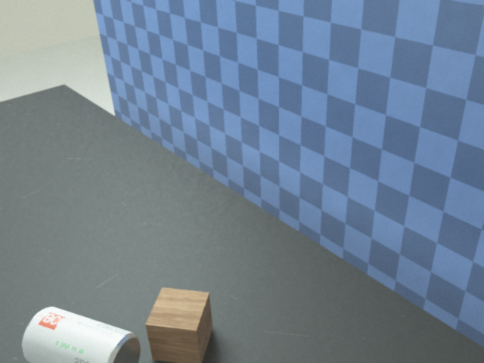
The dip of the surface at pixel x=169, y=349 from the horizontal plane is 90 degrees.
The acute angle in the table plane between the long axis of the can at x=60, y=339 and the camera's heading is 66 degrees.
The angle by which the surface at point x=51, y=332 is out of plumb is 67 degrees.
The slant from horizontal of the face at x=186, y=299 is 0 degrees.
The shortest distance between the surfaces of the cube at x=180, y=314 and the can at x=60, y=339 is 1.0 centimetres.
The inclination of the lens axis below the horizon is 32 degrees.
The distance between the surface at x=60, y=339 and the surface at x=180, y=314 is 13.4 centimetres.
